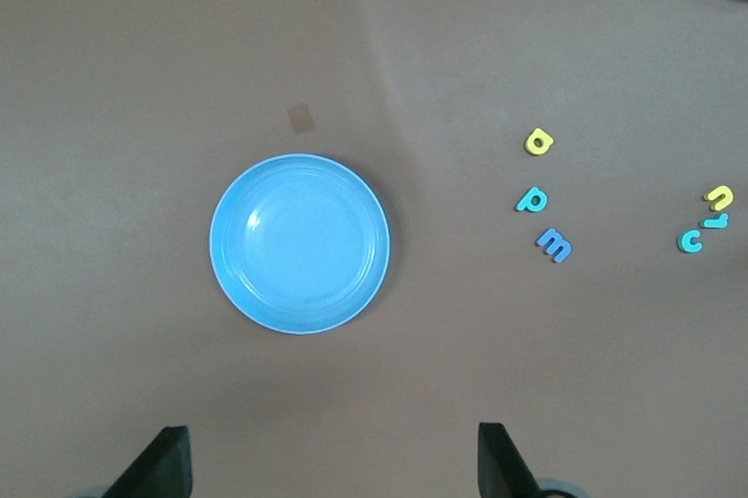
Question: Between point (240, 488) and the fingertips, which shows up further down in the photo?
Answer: point (240, 488)

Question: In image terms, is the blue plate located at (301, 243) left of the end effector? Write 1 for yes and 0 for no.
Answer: 1

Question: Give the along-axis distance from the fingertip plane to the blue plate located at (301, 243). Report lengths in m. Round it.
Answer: 0.39 metres

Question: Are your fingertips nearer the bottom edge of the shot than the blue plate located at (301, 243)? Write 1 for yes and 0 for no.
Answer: 1

